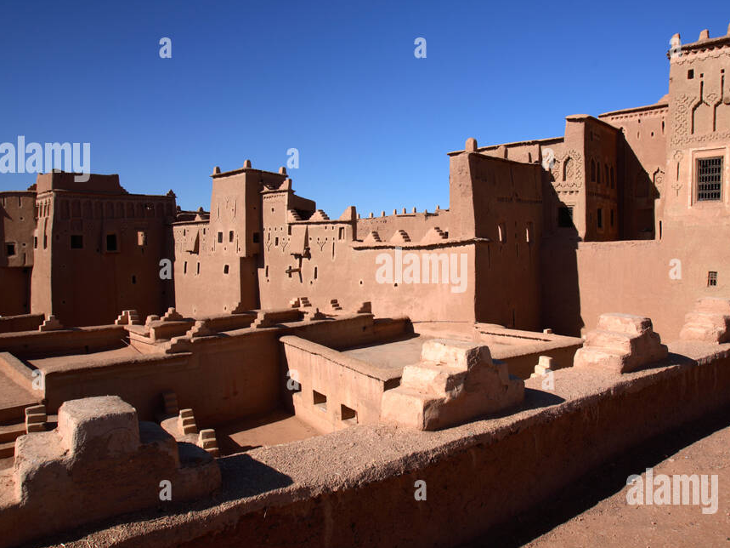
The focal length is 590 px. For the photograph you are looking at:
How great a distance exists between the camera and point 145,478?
2736mm

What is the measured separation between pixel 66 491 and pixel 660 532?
3429mm

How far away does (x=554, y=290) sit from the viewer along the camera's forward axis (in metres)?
20.7

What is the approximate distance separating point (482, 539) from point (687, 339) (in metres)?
4.54

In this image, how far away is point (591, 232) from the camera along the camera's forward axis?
2201 centimetres

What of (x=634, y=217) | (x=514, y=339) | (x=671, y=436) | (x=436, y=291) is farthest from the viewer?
(x=634, y=217)

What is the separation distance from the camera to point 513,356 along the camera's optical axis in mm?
11529

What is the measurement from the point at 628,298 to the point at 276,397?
11.8 meters

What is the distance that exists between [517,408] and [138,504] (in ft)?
8.57

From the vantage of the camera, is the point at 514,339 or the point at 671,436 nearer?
the point at 671,436

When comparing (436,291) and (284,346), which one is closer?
(284,346)

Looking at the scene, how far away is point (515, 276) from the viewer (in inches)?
775

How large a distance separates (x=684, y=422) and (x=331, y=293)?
56.9 ft

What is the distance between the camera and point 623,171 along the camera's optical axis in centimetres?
2461

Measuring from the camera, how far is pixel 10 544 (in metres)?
2.45

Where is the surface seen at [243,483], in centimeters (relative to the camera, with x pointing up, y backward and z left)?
(-107, -299, 61)

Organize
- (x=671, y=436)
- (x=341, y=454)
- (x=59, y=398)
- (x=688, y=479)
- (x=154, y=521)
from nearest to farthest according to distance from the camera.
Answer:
1. (x=154, y=521)
2. (x=341, y=454)
3. (x=688, y=479)
4. (x=671, y=436)
5. (x=59, y=398)

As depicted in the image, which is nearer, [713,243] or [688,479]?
[688,479]

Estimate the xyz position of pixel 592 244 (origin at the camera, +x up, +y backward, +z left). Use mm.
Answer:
(1013, -19702, -7903)

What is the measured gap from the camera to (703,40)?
17555 millimetres

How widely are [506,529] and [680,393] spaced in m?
2.87

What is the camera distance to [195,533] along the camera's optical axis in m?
2.67

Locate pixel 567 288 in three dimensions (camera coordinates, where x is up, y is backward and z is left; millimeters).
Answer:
(-535, -20316, -7241)
